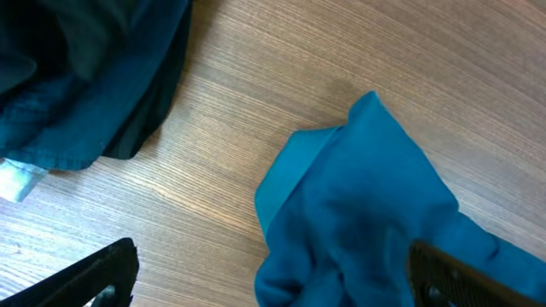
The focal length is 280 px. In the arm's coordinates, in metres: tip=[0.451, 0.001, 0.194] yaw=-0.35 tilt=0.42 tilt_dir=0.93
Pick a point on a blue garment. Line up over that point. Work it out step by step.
Blue garment: pixel (355, 197)
Spot straight below the gripper: (248, 174)
Error right in the picture ~ 0.116 m
Error up in the picture ~ -0.025 m
Picture right, in the arm's axes = (cos(yaw), sin(yaw)) = (cos(-0.35), sin(-0.35)) = (0.939, -0.343)
Picture up, in the arm's axes = (-sin(yaw), cos(yaw)) = (0.343, 0.939)
Move = error right * picture right + error up * picture up = 0.116 * (0.939, -0.343) + (-0.025) * (0.343, 0.939) = (0.100, -0.063) m
Goal = tip + move = (0.451, 0.001) + (0.100, -0.063) = (0.551, -0.062) m
Length of the move = sqrt(0.100**2 + (-0.063)**2) = 0.118 m
Lined up before moving (within 0.02 m)? 0.118 >= 0.02, so no
